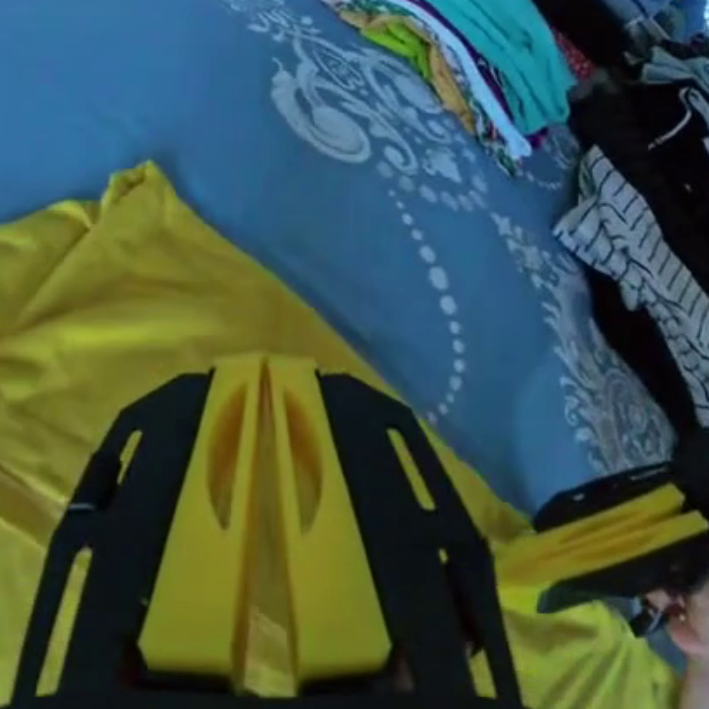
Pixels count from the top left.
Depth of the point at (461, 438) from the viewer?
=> 34.9cm.
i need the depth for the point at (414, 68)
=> 56.7cm.
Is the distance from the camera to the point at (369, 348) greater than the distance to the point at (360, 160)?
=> No.
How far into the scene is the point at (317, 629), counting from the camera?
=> 6.3cm.
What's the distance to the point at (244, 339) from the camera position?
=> 26.3cm.
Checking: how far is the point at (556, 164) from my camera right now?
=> 69.1cm.
